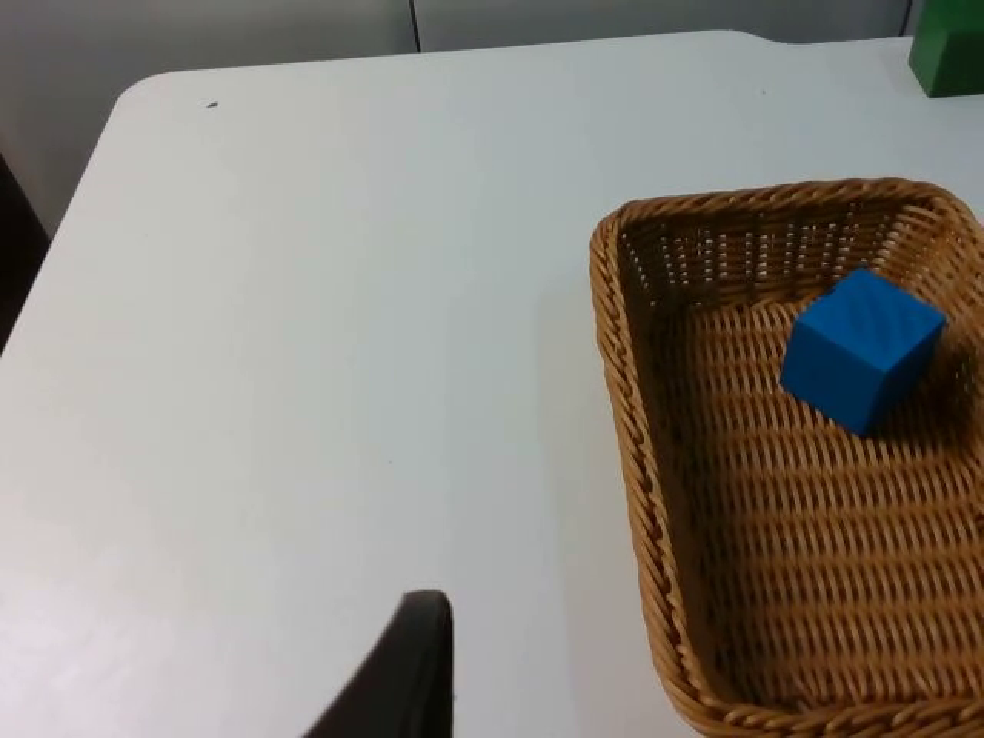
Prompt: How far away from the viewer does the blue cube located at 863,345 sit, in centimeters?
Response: 44.3 cm

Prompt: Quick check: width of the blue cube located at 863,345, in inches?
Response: 2.7 in

